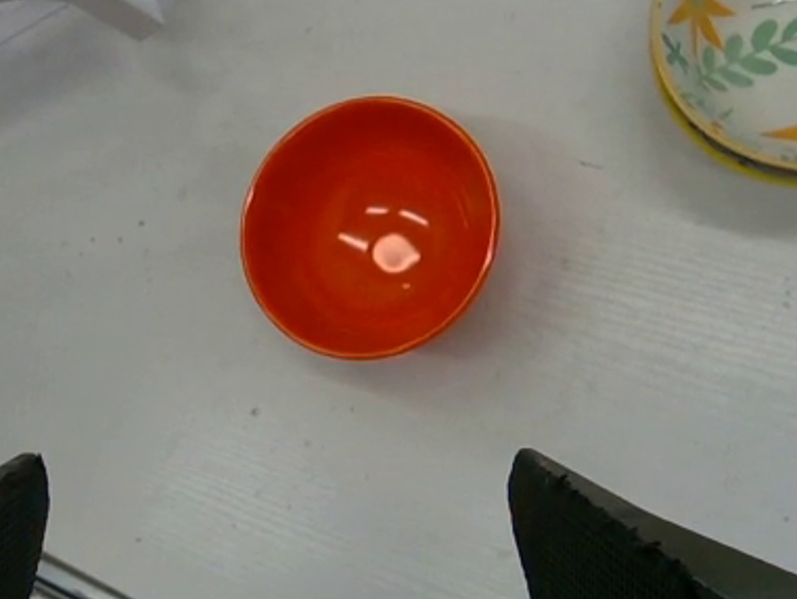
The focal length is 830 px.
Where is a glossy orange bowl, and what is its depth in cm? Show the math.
Position in the image: (369, 216)
Endpoints: (370, 97), (370, 357)
Size in pixels = 357 − 97 = 260 px
Actual size ≈ 10.6 cm
Distance = focal length × actual size ÷ size in pixels = 830 × 10.6 ÷ 260 = 33.8 cm
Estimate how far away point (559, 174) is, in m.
0.37
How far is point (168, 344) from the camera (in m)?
0.43
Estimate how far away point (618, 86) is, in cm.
36.0
